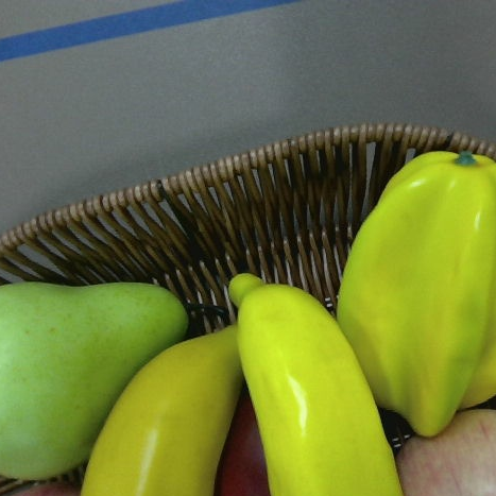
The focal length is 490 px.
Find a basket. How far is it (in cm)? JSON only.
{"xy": [274, 211], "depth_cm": 20.1}
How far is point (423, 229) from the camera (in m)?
0.147
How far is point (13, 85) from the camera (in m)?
0.225
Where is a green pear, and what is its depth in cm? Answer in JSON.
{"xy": [52, 353], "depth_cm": 15.9}
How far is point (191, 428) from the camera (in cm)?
15.7
